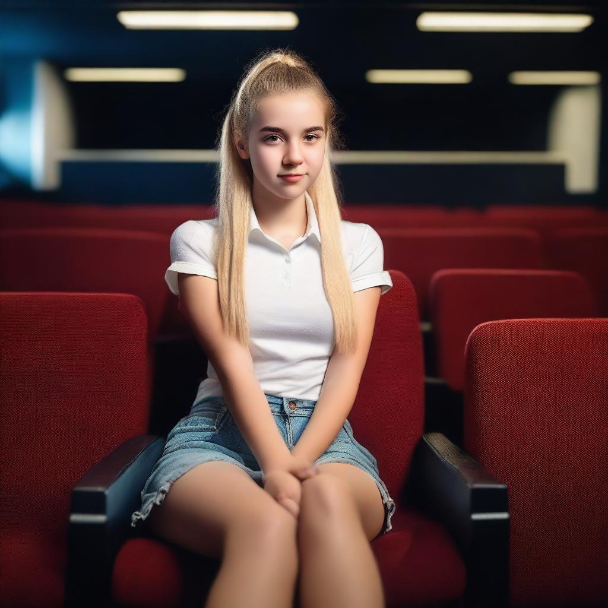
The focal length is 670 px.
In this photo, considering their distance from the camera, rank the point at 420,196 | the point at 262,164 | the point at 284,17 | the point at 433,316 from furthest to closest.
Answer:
the point at 420,196, the point at 284,17, the point at 433,316, the point at 262,164

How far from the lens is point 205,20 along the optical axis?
4785mm

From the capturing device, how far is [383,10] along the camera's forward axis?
5133 mm

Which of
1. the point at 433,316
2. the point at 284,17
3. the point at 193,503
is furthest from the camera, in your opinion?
the point at 284,17

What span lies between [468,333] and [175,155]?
17.7 feet

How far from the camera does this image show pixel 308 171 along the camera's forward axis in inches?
40.0

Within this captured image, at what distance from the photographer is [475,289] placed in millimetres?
1546

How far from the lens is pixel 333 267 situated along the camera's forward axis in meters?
1.07

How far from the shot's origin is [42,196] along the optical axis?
6.48 m

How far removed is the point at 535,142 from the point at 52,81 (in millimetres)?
4945

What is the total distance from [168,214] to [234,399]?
5.90 feet

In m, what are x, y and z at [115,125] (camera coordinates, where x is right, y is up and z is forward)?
(-1.97, 1.86, 7.01)

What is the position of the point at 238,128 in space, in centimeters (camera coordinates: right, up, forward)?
(-10, 28, 106)

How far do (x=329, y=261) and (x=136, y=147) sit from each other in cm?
644

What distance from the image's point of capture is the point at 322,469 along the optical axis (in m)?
0.94

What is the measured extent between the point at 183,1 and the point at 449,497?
4.41m

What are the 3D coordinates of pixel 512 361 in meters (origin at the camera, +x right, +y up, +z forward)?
(0.32, -0.09, 1.02)

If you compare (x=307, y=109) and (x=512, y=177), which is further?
(x=512, y=177)

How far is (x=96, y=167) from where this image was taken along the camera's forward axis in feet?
21.0

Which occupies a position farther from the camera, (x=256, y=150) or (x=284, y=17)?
(x=284, y=17)

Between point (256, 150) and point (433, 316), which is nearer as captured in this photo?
point (256, 150)

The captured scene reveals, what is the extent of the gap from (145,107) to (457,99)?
3.26 meters

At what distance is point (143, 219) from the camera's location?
8.09ft
